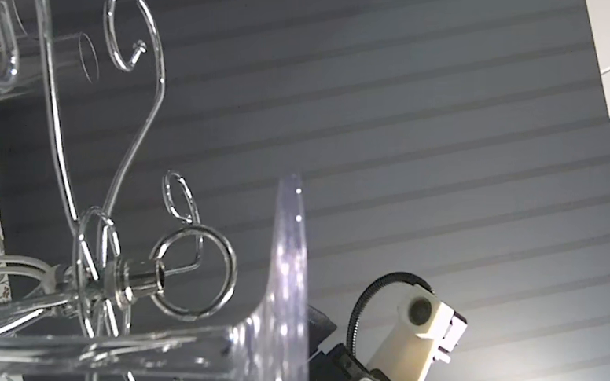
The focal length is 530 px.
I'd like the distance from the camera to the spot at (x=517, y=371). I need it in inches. 32.6
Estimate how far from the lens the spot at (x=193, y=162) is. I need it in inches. 32.0
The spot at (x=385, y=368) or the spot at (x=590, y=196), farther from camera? spot at (x=590, y=196)
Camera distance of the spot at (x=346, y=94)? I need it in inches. 32.7
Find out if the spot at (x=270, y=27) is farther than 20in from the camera Yes
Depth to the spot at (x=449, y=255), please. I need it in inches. 32.6
